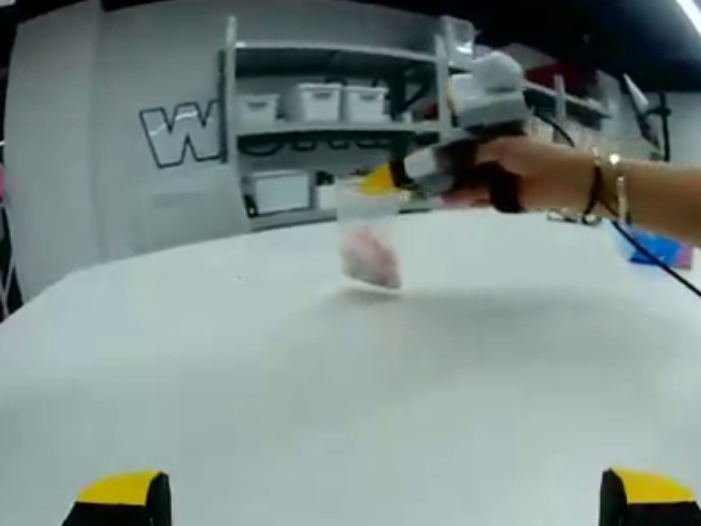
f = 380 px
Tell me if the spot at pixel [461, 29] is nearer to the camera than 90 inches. No.
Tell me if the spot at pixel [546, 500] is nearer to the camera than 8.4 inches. Yes.
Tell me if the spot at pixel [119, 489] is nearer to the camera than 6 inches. Yes.
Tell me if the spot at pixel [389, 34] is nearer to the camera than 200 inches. Yes.
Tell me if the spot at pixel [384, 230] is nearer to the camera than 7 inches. No.
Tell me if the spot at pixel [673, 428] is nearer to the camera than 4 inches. No.
